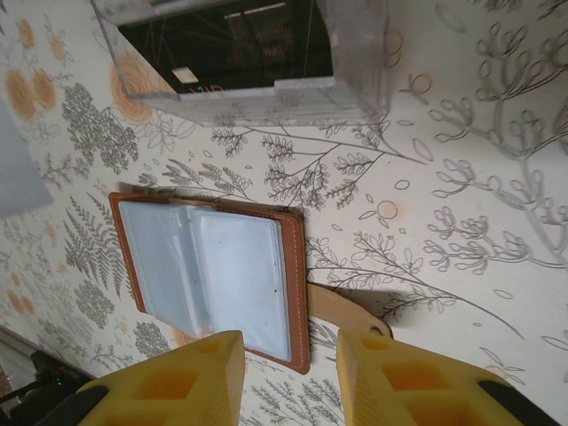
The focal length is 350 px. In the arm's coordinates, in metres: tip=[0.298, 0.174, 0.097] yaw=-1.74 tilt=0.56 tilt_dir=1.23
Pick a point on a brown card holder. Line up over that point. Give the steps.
Brown card holder: at (290, 224)
Going straight down, the gripper lands at: (384, 233)
Offset right in the image ≈ -0.048 m
Offset up in the image ≈ -0.002 m
Image right, in the arm's axes = (cos(yaw), sin(yaw)) = (cos(-1.74), sin(-1.74)) = (-0.168, -0.986)
Image up, in the arm's axes = (-sin(yaw), cos(yaw)) = (0.986, -0.168)
Move = offset right × image right + offset up × image up = -0.048 × (-0.168, -0.986) + (-0.002) × (0.986, -0.168) = (0.006, 0.048) m
New position = tip + move = (0.298, 0.174) + (0.006, 0.048) = (0.304, 0.222) m
Distance to move = √(0.006² + 0.048²) = 0.048 m
Lined up to begin with (within 0.02 m)? 0.048 ≥ 0.02, so no
